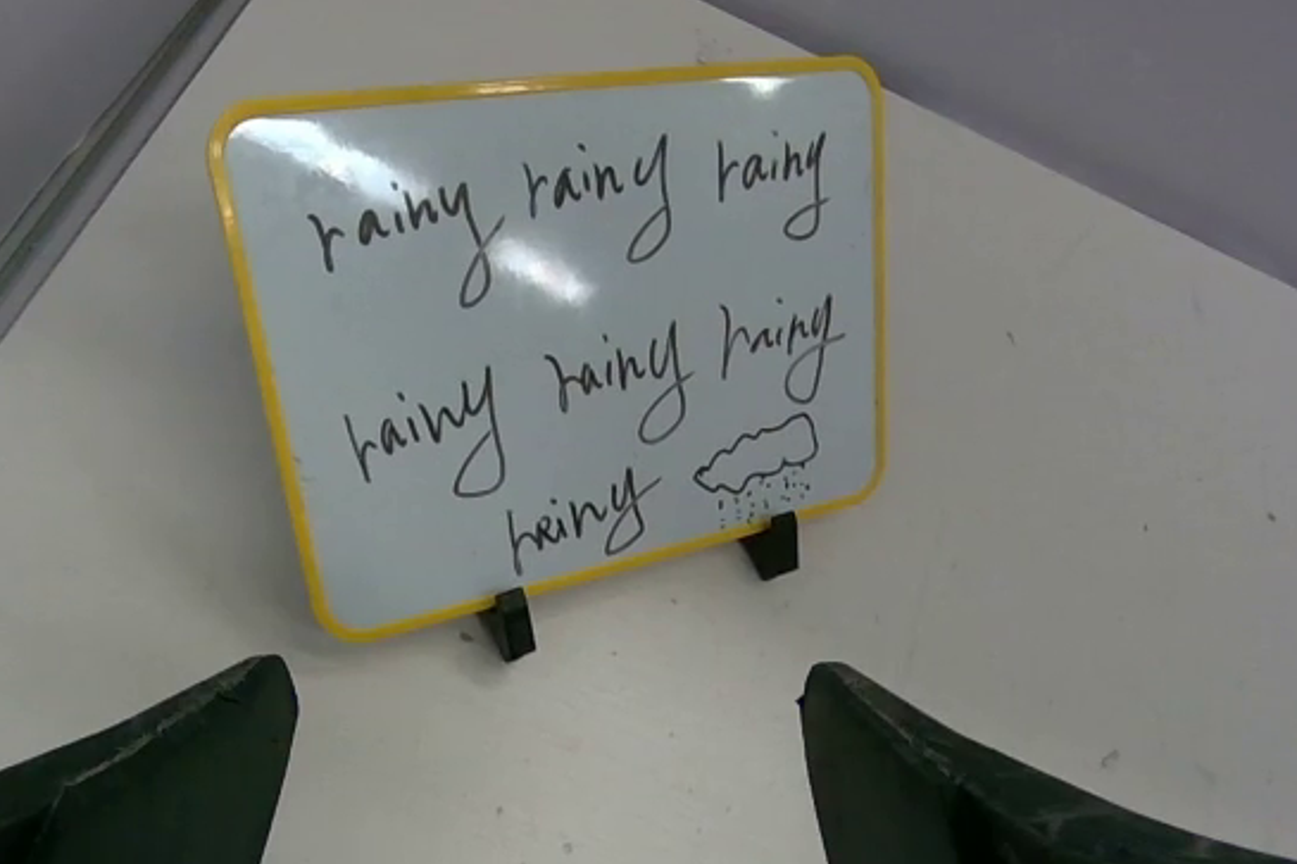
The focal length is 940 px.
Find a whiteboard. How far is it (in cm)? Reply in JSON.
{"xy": [565, 317], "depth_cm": 39.4}
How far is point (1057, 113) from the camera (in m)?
0.64
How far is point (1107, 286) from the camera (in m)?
0.63
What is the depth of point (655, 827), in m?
0.43
